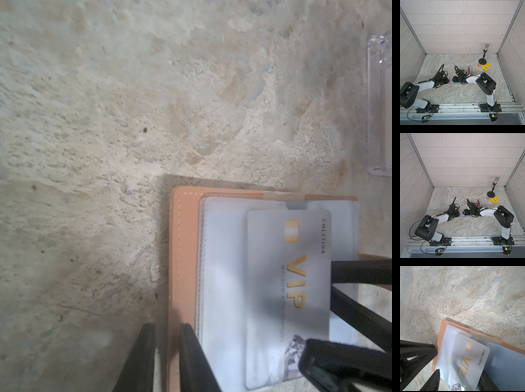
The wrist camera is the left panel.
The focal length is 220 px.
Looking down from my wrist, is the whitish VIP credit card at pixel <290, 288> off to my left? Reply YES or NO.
NO.
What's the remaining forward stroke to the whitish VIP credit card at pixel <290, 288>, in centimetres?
2.4 centimetres forward.
